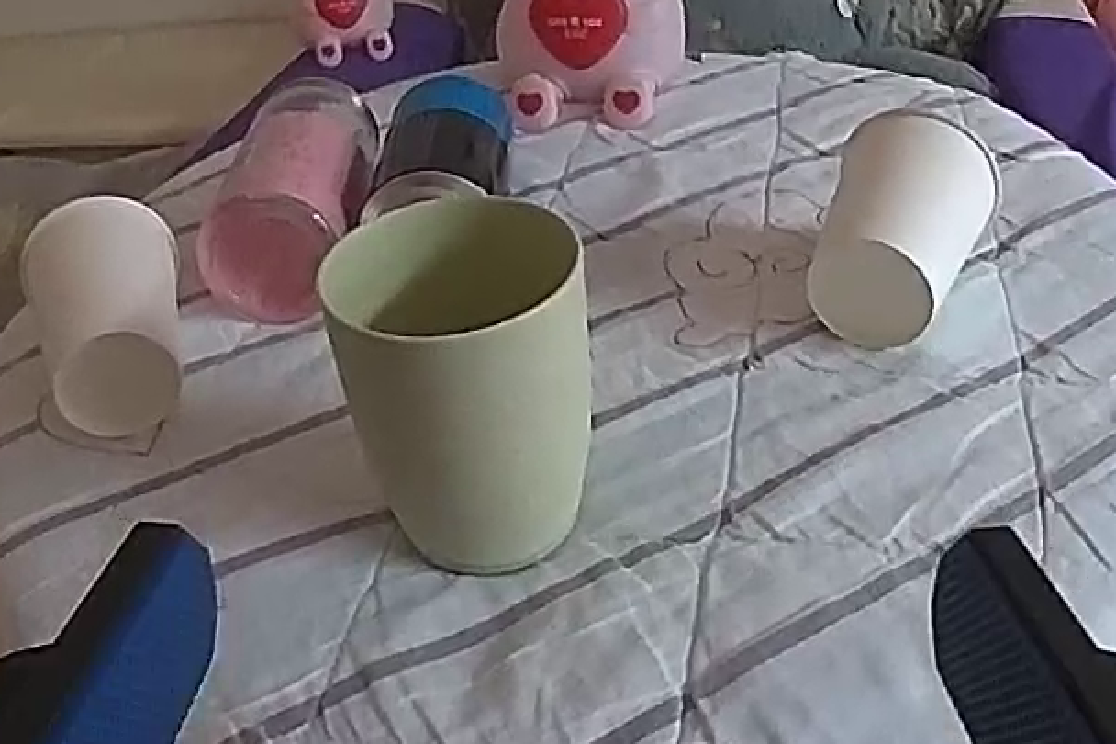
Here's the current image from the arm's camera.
Ranking the pink tumbler and the green cup by depth, the farther comes out as the pink tumbler.
The longest measurement of the green cup is around 0.119 metres.
From the image, the width of the green cup is estimated at 0.071 metres.
